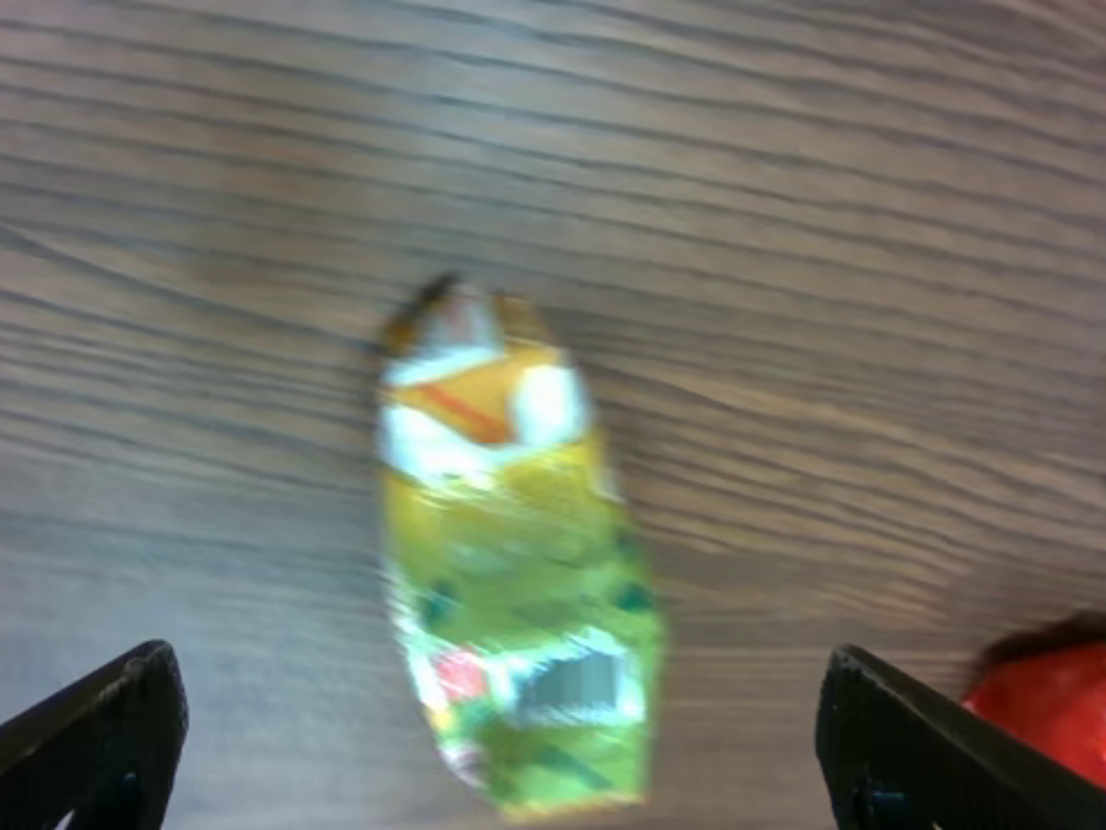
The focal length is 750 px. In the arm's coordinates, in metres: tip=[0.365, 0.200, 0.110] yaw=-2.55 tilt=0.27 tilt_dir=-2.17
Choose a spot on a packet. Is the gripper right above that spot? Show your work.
Packet: pixel (528, 621)
Going straight down, the gripper lands at: (415, 466)
Gap right in the image ≈ 0.023 m
Gap up in the image ≈ -0.039 m
Image right, in the arm's axes = (cos(yaw), sin(yaw)) = (cos(-2.55), sin(-2.55)) = (-0.830, -0.558)
Image up, in the arm's axes = (-sin(yaw), cos(yaw)) = (0.558, -0.830)
Move = gap right * image right + gap up * image up = 0.023 * (-0.830, -0.558) + (-0.039) * (0.558, -0.830) = (-0.041, 0.020) m
Goal = tip + move = (0.365, 0.200) + (-0.041, 0.020) = (0.324, 0.220) m
Length of the move = sqrt((-0.041)^2 + 0.020^2) = 0.046 m
Lined up (within 0.02 m)? 0.046 >= 0.02, so no
